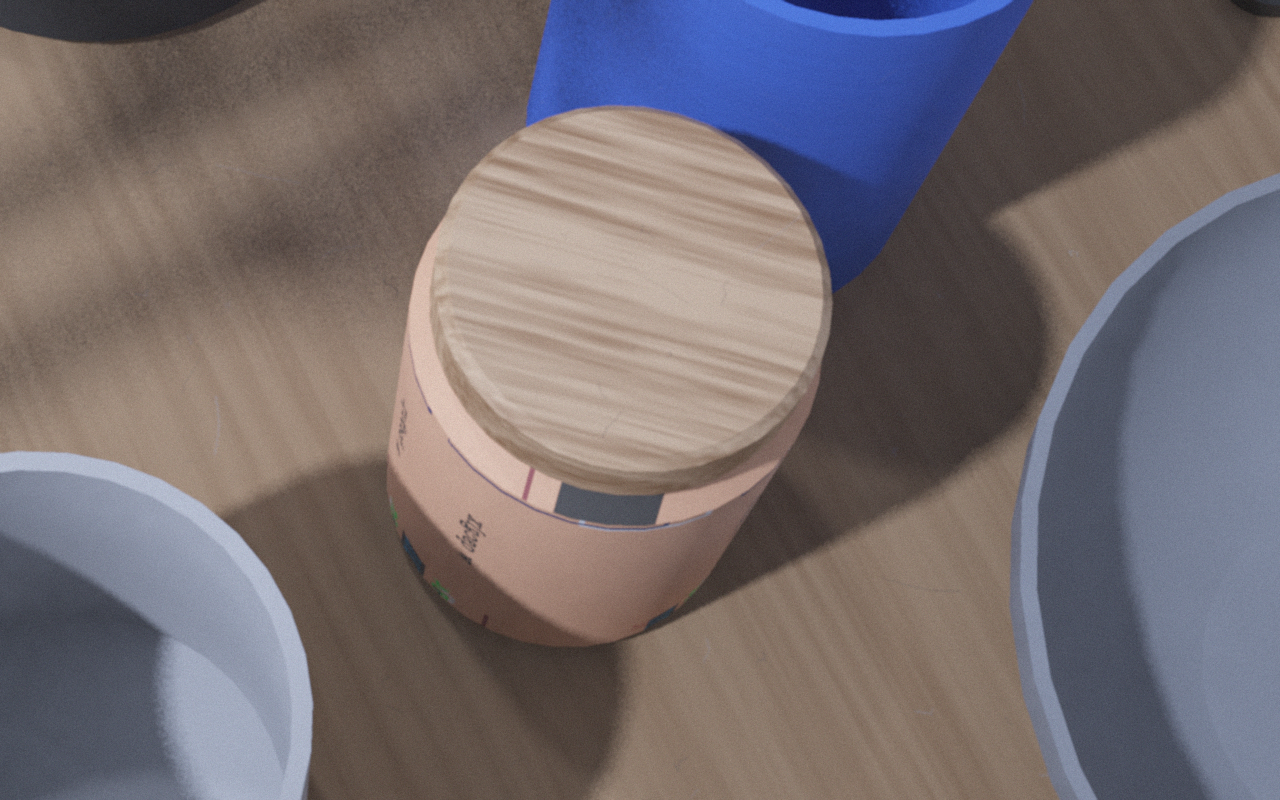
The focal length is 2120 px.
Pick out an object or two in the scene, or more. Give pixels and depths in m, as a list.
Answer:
- jar (601, 371): 0.327 m

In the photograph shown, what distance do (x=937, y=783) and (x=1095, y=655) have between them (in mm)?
40

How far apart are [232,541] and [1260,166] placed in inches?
10.57

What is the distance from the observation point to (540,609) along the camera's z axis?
38.5cm

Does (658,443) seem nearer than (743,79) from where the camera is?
Yes

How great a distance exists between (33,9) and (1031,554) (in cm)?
22.7

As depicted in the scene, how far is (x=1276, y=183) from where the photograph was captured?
411 millimetres

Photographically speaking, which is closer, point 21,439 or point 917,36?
point 917,36

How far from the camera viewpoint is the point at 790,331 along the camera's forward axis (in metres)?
0.335

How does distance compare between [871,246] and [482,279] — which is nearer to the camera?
[482,279]

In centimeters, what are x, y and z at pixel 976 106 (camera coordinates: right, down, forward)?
(7.5, -6.6, 47.5)

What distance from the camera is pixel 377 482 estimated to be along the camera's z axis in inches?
16.50

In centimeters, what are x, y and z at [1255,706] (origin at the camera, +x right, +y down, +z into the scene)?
(12.4, 6.2, 42.7)

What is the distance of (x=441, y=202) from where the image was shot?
17.49 inches

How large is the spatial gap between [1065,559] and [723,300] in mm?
115

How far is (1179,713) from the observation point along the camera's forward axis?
423 millimetres

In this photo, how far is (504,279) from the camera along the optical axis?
330 millimetres

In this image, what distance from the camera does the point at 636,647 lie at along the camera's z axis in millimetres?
415
